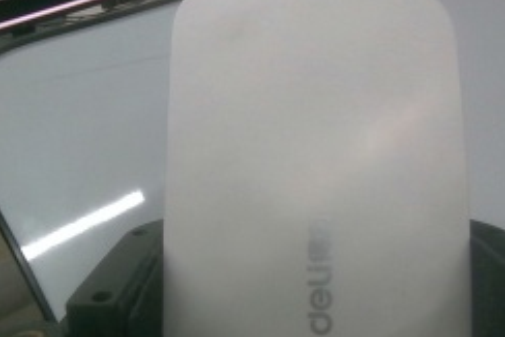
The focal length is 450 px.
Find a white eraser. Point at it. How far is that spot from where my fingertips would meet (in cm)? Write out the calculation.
Where the fingertips would meet: at (307, 251), depth ≈ 11.4 cm
White eraser: at (319, 220), depth ≈ 8.6 cm
Ahead = object depth − fingertip depth = 8.6 − 11.4 = -2.8 cm
Right of the fingertips ≈ 0.0 cm
Down from the fingertips ≈ -0.8 cm
Straight-line distance = √(ahead² + right² + down²) = √((-2.8)² + 0.0² + (-0.8)²) = 2.9 cm
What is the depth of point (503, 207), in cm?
22.0
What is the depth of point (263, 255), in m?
0.09
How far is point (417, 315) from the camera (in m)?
0.09
